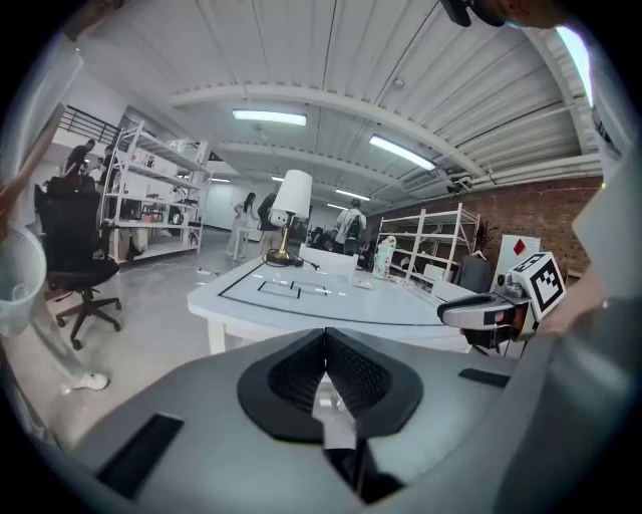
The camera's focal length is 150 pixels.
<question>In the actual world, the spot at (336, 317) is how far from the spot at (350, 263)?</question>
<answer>About 2.2 feet.</answer>
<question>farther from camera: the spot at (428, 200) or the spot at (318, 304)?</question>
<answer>The spot at (428, 200) is the more distant one.</answer>
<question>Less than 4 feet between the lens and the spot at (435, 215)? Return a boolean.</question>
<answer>False</answer>
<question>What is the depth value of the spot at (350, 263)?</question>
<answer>It's about 3.1 feet away.</answer>
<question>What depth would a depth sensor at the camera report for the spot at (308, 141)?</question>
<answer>It's about 9.4 feet away.</answer>
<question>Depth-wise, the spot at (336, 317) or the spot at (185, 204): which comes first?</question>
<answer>The spot at (336, 317) is nearer the lens.</answer>
